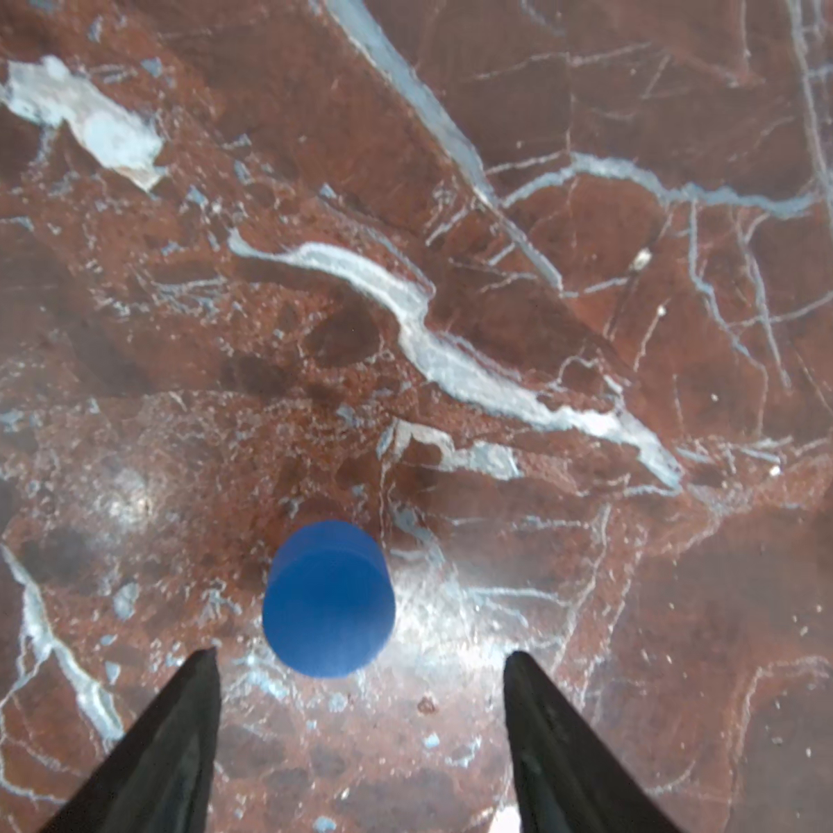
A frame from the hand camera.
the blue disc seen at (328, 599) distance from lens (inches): 4.1
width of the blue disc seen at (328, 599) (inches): 1.2
